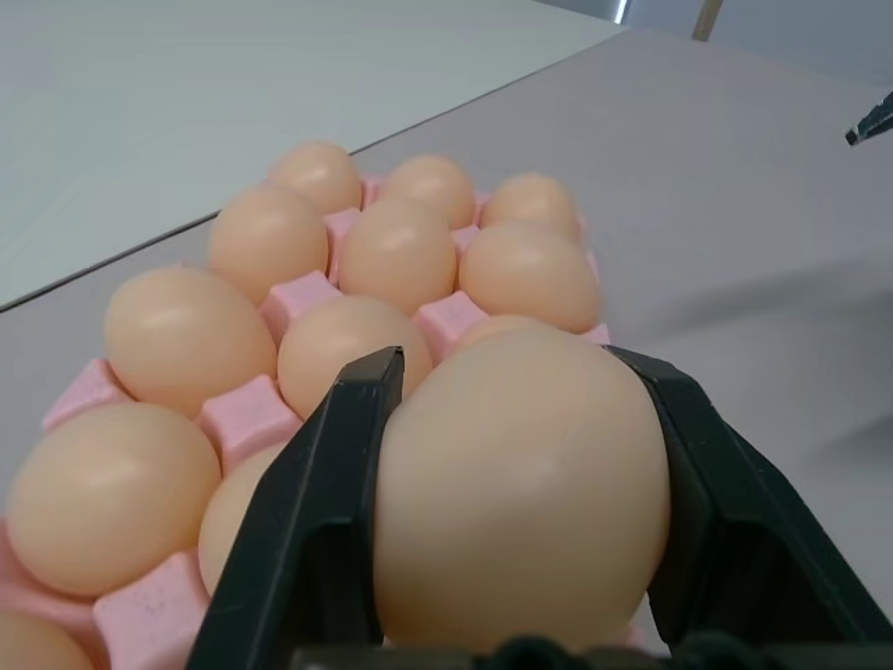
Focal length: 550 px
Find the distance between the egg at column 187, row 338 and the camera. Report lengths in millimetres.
133 millimetres.

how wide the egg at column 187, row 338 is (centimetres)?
3.6 centimetres.

